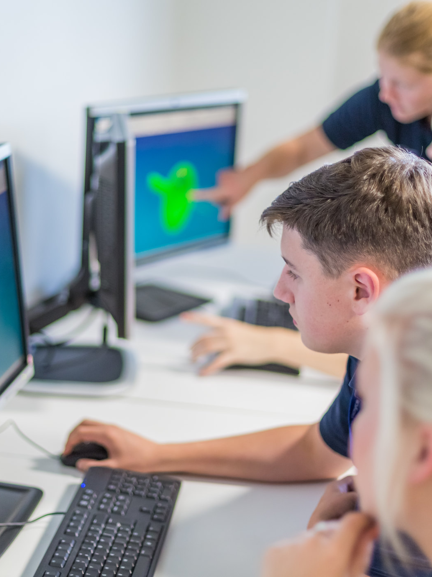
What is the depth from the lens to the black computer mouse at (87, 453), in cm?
110.4
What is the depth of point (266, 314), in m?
1.666
